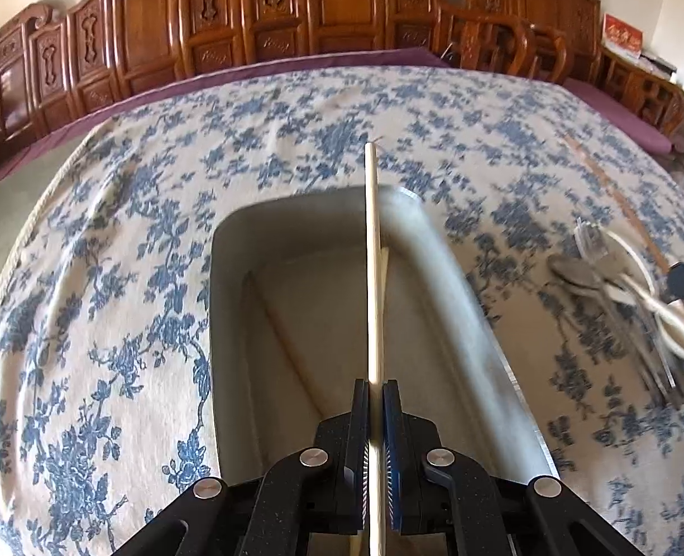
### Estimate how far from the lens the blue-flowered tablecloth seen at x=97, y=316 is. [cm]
21.7 cm

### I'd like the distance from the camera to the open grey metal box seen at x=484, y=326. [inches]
5.6 in

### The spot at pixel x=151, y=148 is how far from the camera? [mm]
381 mm

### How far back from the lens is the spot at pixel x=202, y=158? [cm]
34.5 cm

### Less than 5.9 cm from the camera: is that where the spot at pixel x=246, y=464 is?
no

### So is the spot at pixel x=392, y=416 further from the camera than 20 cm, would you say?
no

